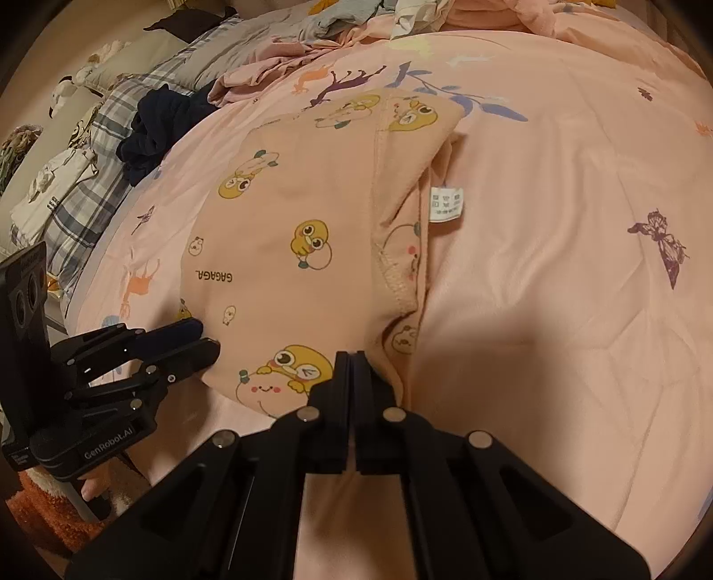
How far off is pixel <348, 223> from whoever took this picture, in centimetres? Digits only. 12.6
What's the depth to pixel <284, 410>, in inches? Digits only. 4.6
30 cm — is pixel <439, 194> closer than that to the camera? Yes.
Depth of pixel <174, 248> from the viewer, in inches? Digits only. 8.9
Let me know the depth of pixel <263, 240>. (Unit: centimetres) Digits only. 14.3
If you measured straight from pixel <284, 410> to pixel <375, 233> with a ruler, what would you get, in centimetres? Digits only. 9.1
